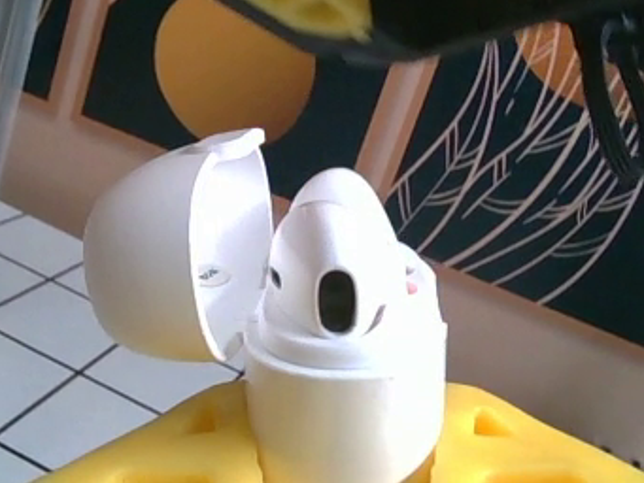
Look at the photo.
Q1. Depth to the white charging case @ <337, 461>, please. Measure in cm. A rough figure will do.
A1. 7

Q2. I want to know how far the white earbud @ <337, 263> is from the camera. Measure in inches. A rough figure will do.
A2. 3

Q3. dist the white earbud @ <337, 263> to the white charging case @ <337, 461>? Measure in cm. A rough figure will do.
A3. 2

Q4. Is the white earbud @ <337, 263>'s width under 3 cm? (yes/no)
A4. Yes.

